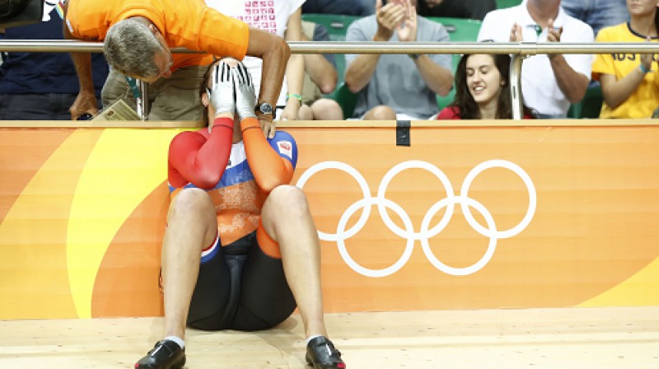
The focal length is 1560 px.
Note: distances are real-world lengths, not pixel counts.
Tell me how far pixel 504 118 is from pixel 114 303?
2597 mm

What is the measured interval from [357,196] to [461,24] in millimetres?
4438

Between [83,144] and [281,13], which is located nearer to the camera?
[83,144]

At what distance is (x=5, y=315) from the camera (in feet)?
23.4

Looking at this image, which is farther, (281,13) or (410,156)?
(281,13)

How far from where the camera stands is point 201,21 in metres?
6.82

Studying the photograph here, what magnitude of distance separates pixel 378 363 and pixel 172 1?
196 centimetres

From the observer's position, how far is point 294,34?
30.7ft

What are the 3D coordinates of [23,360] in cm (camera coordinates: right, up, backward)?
(-115, -66, -589)

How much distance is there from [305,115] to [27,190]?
2.12 m

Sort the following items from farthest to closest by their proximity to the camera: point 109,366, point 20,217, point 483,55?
point 483,55
point 20,217
point 109,366

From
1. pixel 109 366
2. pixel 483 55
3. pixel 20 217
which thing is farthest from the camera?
pixel 483 55

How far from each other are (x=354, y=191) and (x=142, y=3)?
1485mm

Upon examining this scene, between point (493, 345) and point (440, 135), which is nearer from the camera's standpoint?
point (493, 345)

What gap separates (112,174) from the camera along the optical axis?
7301 mm

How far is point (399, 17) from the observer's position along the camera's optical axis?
9.07 meters

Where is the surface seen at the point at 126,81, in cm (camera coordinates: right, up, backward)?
(-105, 53, -812)

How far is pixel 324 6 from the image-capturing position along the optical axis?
1144 cm

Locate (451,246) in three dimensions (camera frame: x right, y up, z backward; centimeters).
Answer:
(59, -30, -748)

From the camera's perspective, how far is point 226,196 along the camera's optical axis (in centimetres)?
679

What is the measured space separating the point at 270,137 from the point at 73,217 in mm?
1056

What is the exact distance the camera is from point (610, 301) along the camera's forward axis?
7.56m

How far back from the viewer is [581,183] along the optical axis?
7.62 metres
